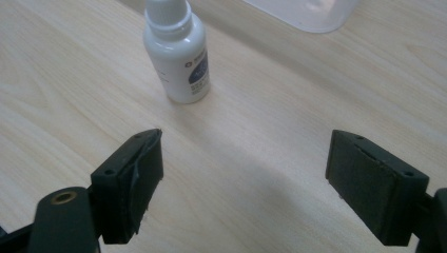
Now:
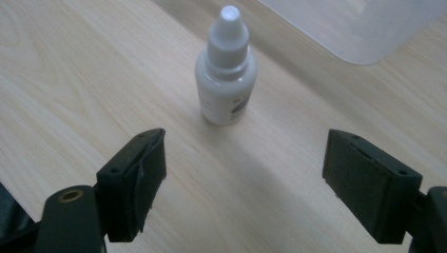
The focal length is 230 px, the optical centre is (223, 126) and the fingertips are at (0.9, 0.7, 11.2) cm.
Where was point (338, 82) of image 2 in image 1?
[301, 52]
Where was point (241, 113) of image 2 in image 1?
[203, 86]
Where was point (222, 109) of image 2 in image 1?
[179, 78]
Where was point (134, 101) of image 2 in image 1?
[98, 91]
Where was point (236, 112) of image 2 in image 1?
[195, 82]
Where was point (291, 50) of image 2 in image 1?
[252, 27]
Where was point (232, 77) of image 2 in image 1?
[177, 36]
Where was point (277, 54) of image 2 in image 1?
[239, 32]
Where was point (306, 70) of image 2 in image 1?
[268, 43]
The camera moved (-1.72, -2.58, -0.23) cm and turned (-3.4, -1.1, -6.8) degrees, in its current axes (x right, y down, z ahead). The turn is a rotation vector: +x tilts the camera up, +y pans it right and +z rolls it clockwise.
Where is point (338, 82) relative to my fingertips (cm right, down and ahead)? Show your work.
Match in image 1: (301, 52)
Lens distortion: small
Corrected for the turn = (301, 52) rotated by (3.4, 1.1, 6.8) degrees = (317, 46)
Shift in y = 46 - 82 = -36 px
Pixels from centre = 46 - 126 = -80 px
Depth = (focal length × move down - pixels from centre × move ahead) / shift = (230 × (-2.58) - (-80) × (-0.23)) / (-36) = (-593.4 - 18.4) / (-36) = -611.8 / (-36) = 17.0 cm
Right of the camera = (x - centre x) × depth / focal length = (338 - 223) × 17.0 / 230 = 8.5 cm
Down from the camera = (y - centre y) × depth / focal length = (82 - 126) × 17.0 / 230 = -3.3 cm
Offset = (right, down, depth) - fingertips = (8.5, -3.3, 17.0) - (0.9, 0.7, 11.2) = (7.6, -4.0, 5.8) cm
Between the fingers? no
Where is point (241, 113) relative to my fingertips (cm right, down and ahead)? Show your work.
Match in image 1: (203, 86)
Lens distortion: small
Corrected for the turn = (203, 86) rotated by (3.4, 1.1, 6.8) degrees = (213, 70)
Shift in y = 70 - 113 = -43 px
Pixels from centre = 70 - 126 = -56 px
Depth = (focal length × move down - pixels from centre × move ahead) / shift = (230 × (-2.58) - (-56) × (-0.23)) / (-43) = (-593.4 - 12.88) / (-43) = -606.28 / (-43) = 14.1 cm
Right of the camera = (x - centre x) × depth / focal length = (241 - 223) × 14.1 / 230 = 1.1 cm
Down from the camera = (y - centre y) × depth / focal length = (113 - 126) × 14.1 / 230 = -0.8 cm
Offset = (right, down, depth) - fingertips = (1.1, -0.8, 14.1) - (0.9, 0.7, 11.2) = (0.2, -1.5, 2.9) cm
Between the fingers? no
